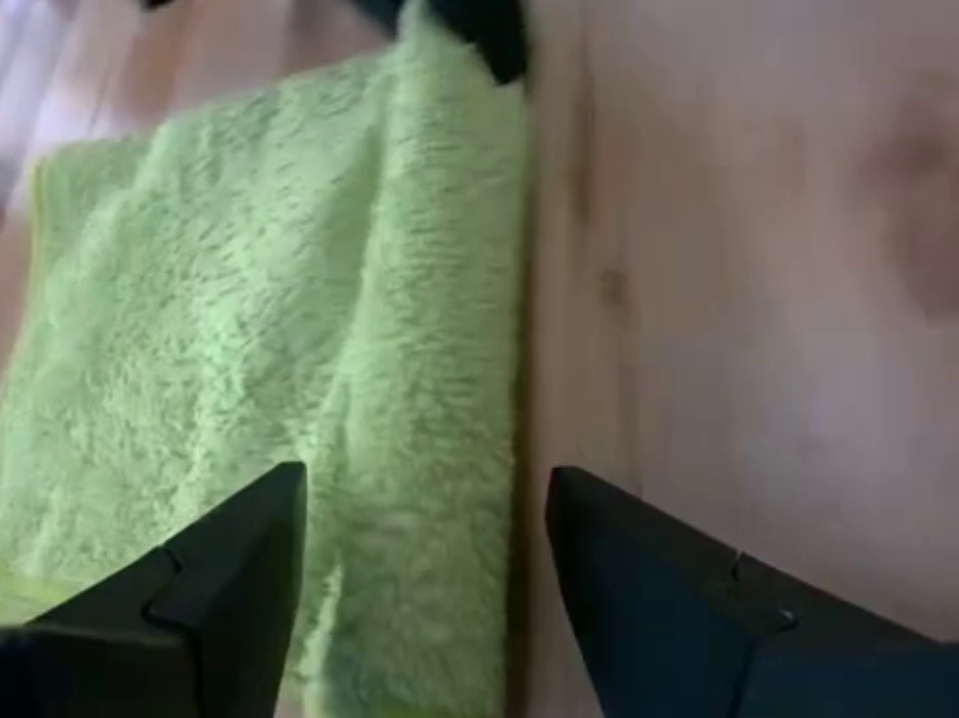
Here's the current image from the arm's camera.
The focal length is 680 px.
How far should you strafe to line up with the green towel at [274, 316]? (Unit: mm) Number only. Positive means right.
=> -33
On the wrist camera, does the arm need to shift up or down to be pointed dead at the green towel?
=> up
